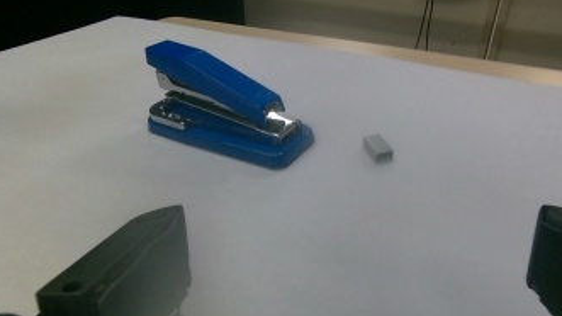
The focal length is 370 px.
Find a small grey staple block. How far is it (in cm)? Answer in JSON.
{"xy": [377, 148], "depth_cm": 25.3}
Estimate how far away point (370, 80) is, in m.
0.35
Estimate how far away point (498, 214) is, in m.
0.21
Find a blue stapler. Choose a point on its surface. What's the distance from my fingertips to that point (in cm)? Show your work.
Where the fingertips would meet: pixel (352, 216), depth ≈ 11.2 cm
Blue stapler: pixel (218, 114), depth ≈ 26.5 cm
Ahead = object depth - fingertip depth = 26.5 - 11.2 = 15.3 cm
Right of the fingertips ≈ -8.5 cm
Down from the fingertips ≈ -6.4 cm
Total distance = √(ahead² + right² + down²) = √(15.3² + (-8.5)² + (-6.4)²) = 18.6 cm
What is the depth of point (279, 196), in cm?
22.7
